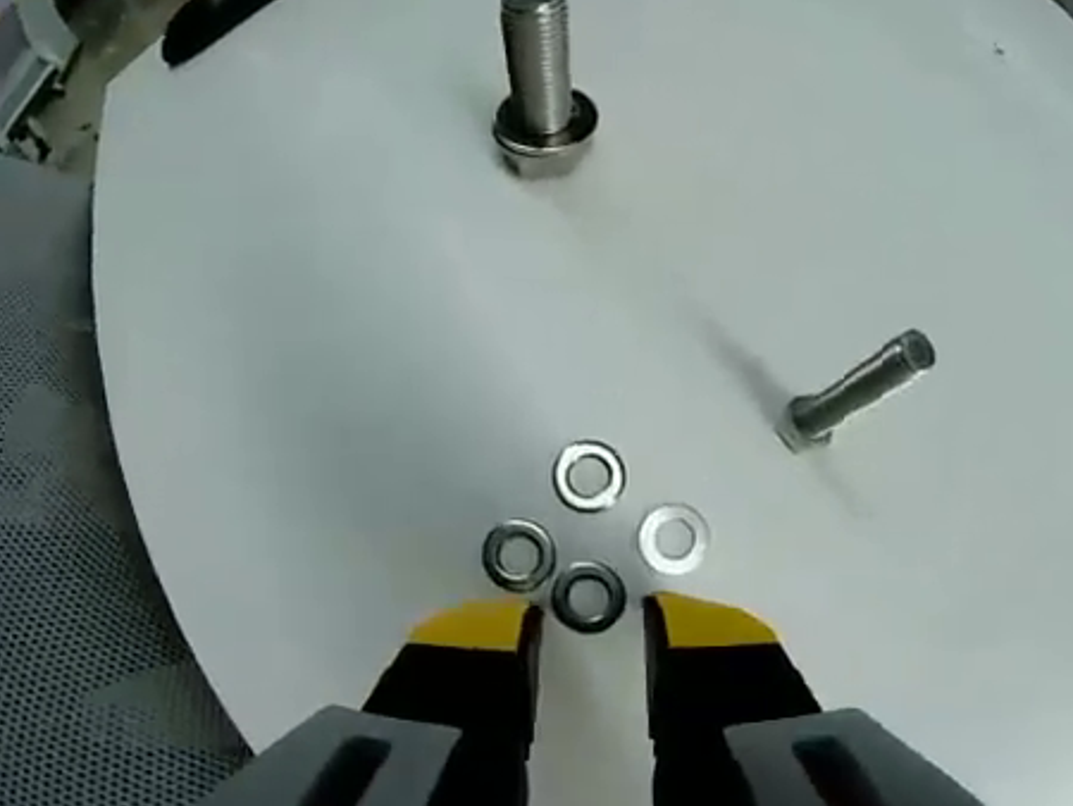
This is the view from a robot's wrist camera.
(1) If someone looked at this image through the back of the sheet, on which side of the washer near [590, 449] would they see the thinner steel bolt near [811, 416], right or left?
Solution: left
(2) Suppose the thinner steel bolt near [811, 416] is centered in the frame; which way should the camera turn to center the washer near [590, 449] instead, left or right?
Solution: left
